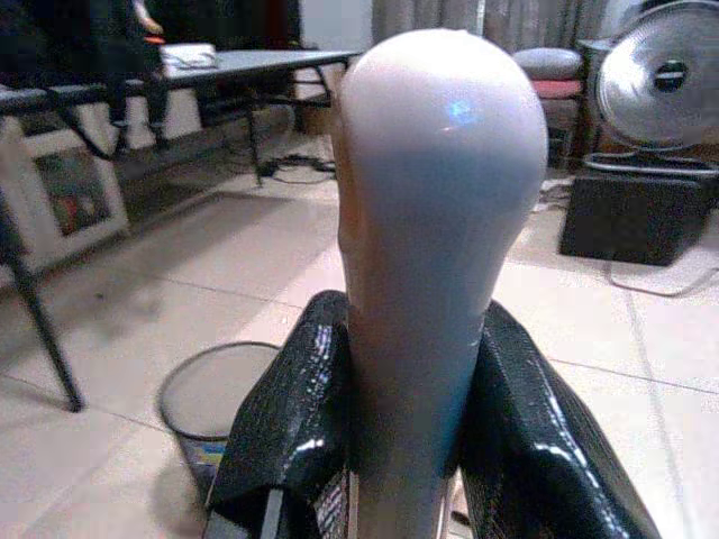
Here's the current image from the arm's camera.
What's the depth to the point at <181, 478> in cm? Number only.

83.4

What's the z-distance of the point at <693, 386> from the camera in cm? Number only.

100.4

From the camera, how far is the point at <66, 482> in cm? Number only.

83.6

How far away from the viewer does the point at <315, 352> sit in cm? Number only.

6.6

